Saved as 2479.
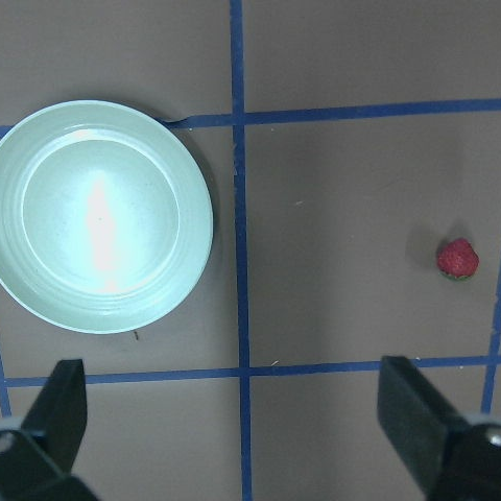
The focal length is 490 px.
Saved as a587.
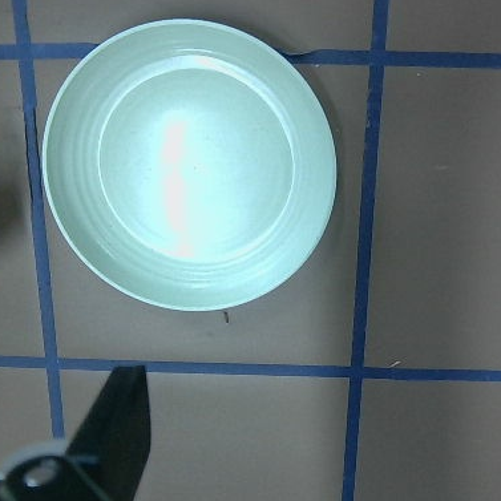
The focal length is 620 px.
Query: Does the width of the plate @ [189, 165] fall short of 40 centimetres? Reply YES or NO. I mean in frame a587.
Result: YES
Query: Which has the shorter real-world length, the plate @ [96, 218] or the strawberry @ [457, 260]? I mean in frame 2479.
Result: the strawberry
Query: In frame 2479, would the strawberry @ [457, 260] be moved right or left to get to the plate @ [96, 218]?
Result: left
